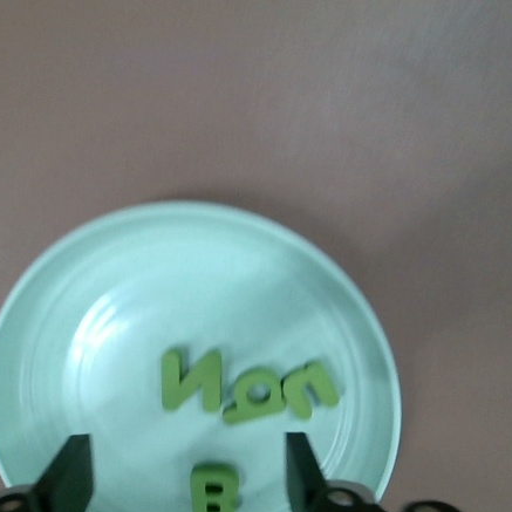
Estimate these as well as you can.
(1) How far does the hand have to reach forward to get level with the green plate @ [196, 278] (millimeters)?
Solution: about 82 millimeters
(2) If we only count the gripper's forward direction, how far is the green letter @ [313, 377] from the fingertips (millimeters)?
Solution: about 73 millimeters
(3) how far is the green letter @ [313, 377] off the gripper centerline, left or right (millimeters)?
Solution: right by 61 millimeters
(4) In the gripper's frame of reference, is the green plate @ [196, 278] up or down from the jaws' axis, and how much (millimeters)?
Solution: up by 53 millimeters
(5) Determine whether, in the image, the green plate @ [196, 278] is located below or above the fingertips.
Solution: above
